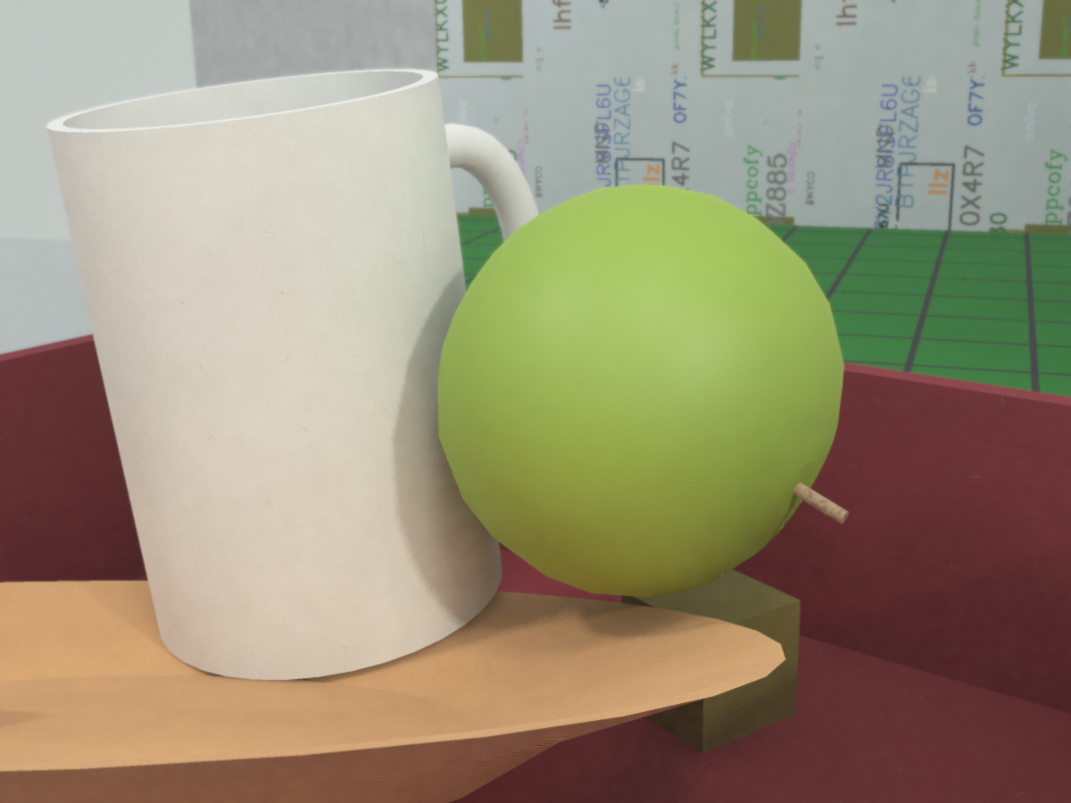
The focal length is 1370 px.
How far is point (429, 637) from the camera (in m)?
0.280
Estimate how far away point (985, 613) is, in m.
0.319
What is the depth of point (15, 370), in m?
0.355
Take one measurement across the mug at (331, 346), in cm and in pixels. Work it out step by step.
Physical size ≈ 13.2 cm
Endpoints: (272, 78), (401, 656)
Size in pixels = √((401 − 272)² + (656 − 78)²) = 592 px
